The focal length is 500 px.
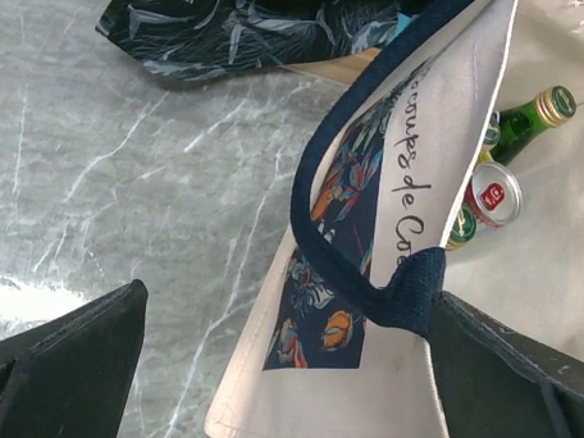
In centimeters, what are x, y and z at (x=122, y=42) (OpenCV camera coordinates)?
(-11.9, -12.3, 35.8)

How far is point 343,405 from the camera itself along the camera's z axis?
0.258 meters

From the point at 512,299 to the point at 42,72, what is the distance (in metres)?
0.409

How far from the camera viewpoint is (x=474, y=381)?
10.3cm

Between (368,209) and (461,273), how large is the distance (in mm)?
176

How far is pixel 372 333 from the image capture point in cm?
26.4

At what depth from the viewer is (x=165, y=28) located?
0.340m

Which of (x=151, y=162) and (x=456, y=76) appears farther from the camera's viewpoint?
(x=151, y=162)

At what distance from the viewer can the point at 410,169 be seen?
28.2cm

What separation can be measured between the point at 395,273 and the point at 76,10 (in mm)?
374

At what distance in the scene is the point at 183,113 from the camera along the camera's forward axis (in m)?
0.439

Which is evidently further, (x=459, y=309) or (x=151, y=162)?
(x=151, y=162)

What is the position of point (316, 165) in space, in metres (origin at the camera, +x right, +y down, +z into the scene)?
(0.017, -0.035, 0.331)

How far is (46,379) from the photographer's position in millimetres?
94

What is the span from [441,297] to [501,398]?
0.047 metres

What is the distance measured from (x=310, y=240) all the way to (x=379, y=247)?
4.1 cm

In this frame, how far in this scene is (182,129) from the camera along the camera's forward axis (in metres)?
0.435

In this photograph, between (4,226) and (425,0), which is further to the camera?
(425,0)

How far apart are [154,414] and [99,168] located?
19.1 cm

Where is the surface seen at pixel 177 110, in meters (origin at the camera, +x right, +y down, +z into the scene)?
(-0.098, -0.093, 0.438)

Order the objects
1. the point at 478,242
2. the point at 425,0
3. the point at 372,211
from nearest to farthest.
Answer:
1. the point at 372,211
2. the point at 478,242
3. the point at 425,0

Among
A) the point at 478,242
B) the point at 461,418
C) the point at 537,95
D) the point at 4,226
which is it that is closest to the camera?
the point at 461,418

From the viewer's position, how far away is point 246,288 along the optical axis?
16.37 inches
